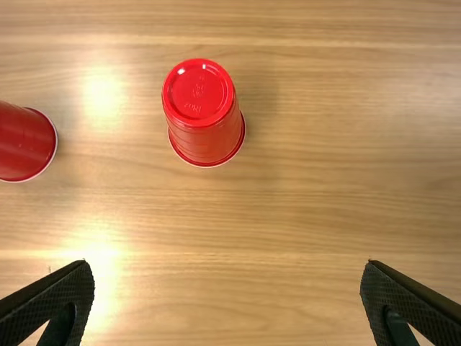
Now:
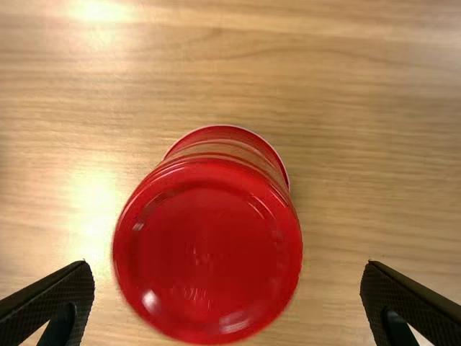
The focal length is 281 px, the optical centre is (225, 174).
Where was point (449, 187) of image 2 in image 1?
[335, 117]
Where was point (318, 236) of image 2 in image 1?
[265, 150]
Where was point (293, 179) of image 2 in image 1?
[246, 118]
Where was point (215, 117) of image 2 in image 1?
hidden
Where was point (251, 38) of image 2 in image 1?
[217, 48]
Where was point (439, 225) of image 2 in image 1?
[334, 139]
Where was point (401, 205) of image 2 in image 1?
[310, 129]
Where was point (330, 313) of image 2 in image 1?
[279, 199]
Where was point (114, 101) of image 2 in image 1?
[144, 83]
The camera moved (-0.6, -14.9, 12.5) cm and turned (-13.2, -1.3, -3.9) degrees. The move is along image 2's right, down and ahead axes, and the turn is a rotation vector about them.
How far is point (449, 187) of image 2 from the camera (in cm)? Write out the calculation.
Same point in image 1: (335, 117)
Lens distortion: small
Corrected for the turn = (335, 117) rotated by (13.2, 1.3, 3.9) degrees = (357, 53)
Shift in y = 53 - 187 = -134 px
Pixels from centre = 53 - 174 = -121 px
Depth = (focal length × move down - pixels from centre × move ahead) / shift = (281 × (-14.9) - (-121) × 12.5) / (-134) = (-4186.9 - (-1512.5)) / (-134) = -2674.4 / (-134) = 20.0 cm
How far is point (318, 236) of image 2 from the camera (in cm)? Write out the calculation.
Same point in image 1: (265, 150)
Lens distortion: small
Corrected for the turn = (265, 150) rotated by (13.2, 1.3, 3.9) degrees = (277, 85)
Shift in y = 85 - 236 = -151 px
Pixels from centre = 85 - 174 = -89 px
Depth = (focal length × move down - pixels from centre × move ahead) / shift = (281 × (-14.9) - (-89) × 12.5) / (-151) = (-4186.9 - (-1112.5)) / (-151) = -3074.4 / (-151) = 20.4 cm
